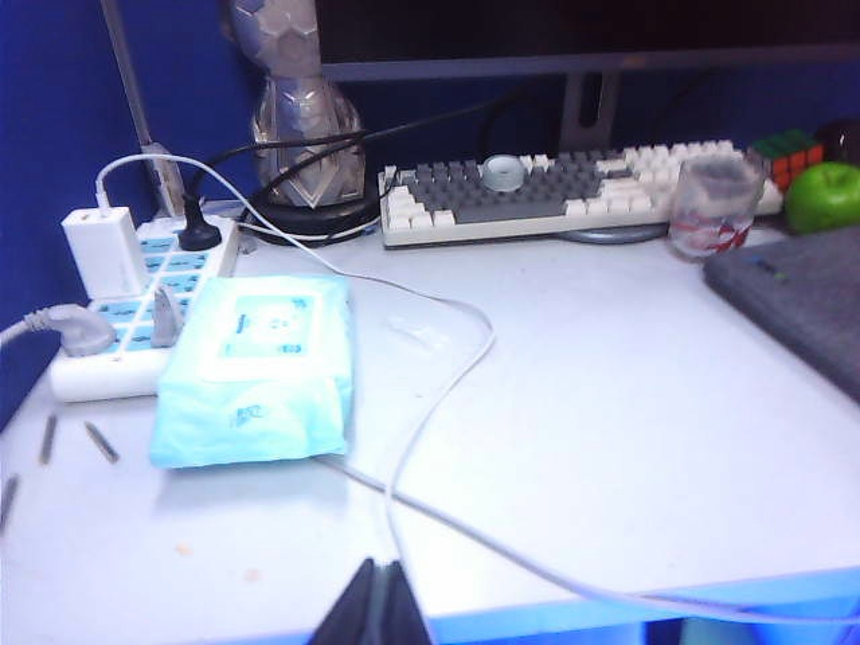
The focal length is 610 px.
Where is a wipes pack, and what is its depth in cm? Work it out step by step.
Position in the image: (257, 364)
Endpoints: (163, 372), (352, 372)
Span in the image = 352 - 163 = 189 px
True span ≈ 12.0 cm
Distance from the camera = focal length * true span / span in the image = 610 * 12.0 / 189 = 38.7 cm
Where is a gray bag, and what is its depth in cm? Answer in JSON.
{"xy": [800, 288], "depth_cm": 53.0}
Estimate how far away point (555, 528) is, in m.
0.349
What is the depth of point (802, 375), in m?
0.463
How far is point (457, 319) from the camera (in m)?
0.546
